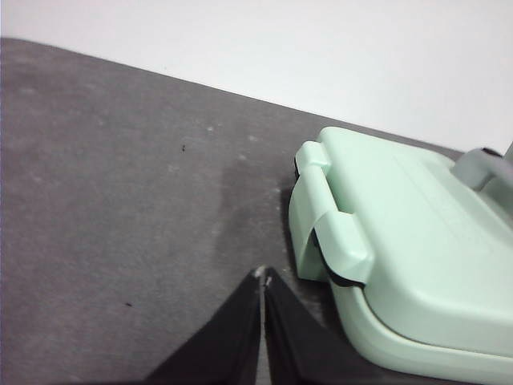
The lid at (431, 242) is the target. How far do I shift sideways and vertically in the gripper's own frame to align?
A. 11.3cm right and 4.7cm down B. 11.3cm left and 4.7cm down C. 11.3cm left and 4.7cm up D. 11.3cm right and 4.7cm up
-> A. 11.3cm right and 4.7cm down
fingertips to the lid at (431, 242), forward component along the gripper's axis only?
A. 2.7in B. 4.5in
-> B. 4.5in
